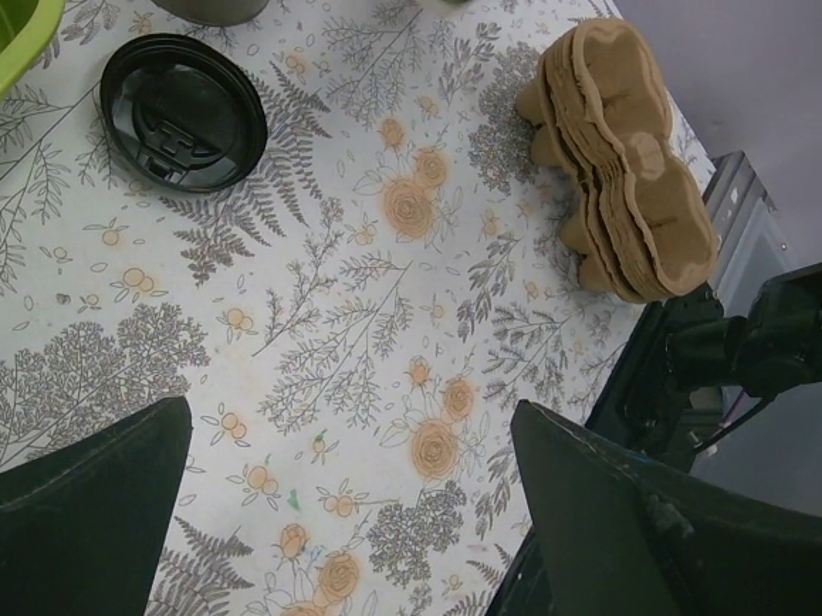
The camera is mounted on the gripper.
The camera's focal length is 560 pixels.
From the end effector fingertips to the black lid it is 25.0cm.
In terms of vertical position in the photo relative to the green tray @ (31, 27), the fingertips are further down.
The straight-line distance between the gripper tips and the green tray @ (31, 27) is 20.4cm.
